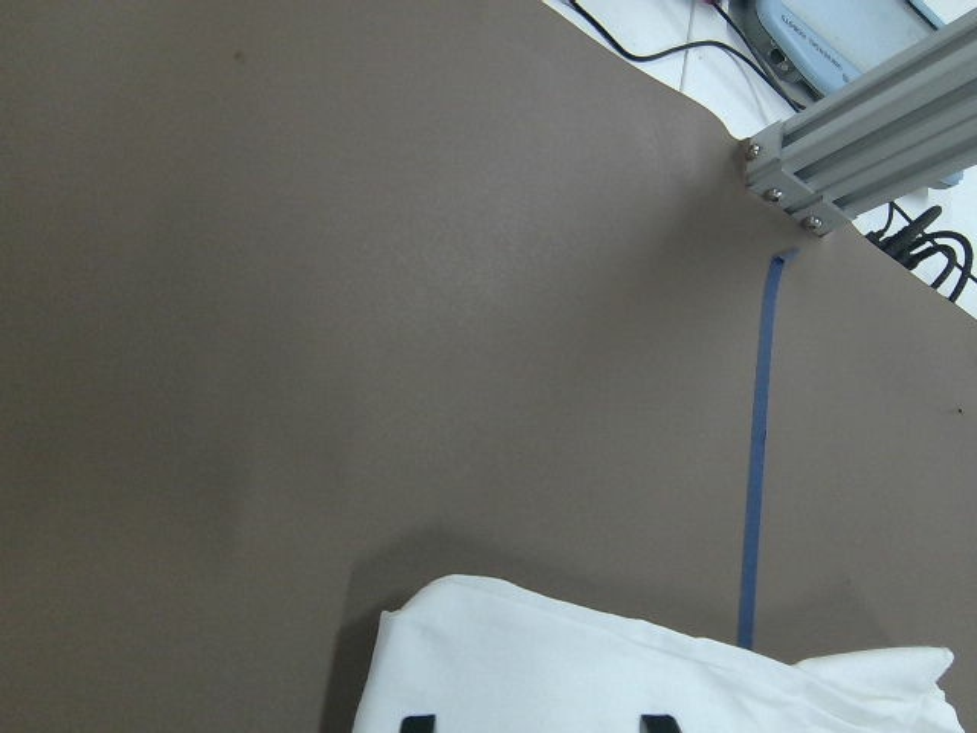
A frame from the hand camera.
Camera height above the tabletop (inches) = 9
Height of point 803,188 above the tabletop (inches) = 1
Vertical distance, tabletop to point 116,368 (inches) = 0
